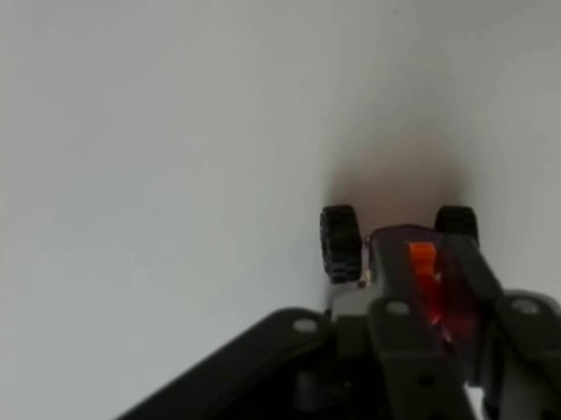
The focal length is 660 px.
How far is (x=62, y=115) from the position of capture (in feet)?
0.777

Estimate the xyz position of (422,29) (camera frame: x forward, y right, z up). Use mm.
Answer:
(224, 49, 62)

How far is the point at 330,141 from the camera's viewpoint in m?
0.235

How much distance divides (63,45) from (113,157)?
42mm

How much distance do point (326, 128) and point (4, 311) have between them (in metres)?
0.143

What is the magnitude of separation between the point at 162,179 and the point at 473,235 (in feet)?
0.369

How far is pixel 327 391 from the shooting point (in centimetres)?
12.1

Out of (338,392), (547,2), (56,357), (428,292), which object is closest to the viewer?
(338,392)

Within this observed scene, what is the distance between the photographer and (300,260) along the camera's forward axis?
24.6 cm

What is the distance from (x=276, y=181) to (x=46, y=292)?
0.324ft

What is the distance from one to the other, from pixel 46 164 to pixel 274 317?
0.489 ft

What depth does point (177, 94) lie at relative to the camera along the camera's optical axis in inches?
9.17

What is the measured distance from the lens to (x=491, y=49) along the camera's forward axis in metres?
0.224

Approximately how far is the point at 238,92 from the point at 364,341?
0.130 metres

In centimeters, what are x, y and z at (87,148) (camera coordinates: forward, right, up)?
(24.0, -7.0, 2.2)

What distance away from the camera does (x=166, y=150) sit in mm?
238

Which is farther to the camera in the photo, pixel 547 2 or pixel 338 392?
pixel 547 2

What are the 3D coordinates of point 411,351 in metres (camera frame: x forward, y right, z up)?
(0.107, 0.022, -0.023)

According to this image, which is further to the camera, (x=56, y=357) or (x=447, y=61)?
(x=56, y=357)

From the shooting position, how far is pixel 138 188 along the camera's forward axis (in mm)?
242

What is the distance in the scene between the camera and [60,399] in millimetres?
266

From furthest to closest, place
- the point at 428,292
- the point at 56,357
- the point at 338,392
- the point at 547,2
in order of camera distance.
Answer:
the point at 56,357, the point at 547,2, the point at 428,292, the point at 338,392
